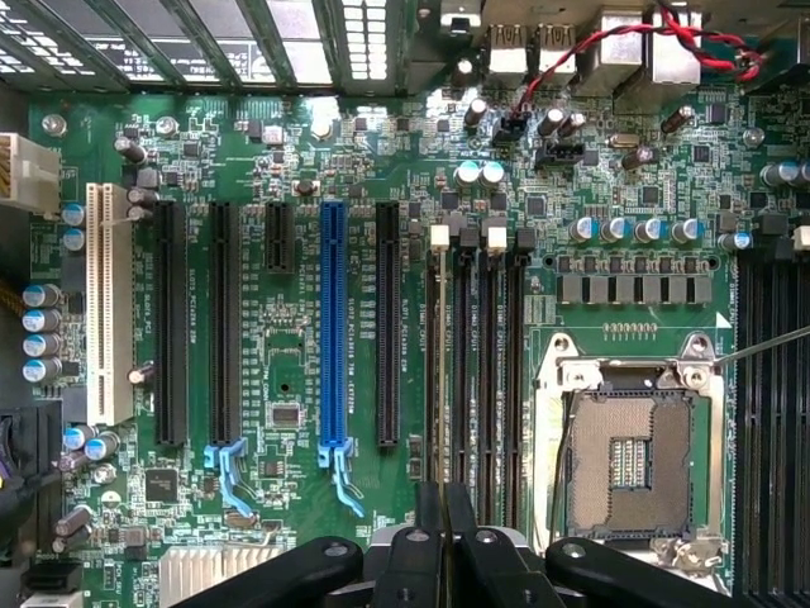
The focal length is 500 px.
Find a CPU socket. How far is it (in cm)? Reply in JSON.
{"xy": [630, 456], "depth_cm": 19.6}
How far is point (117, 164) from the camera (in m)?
0.188
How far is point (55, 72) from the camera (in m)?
0.173
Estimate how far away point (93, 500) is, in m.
0.190
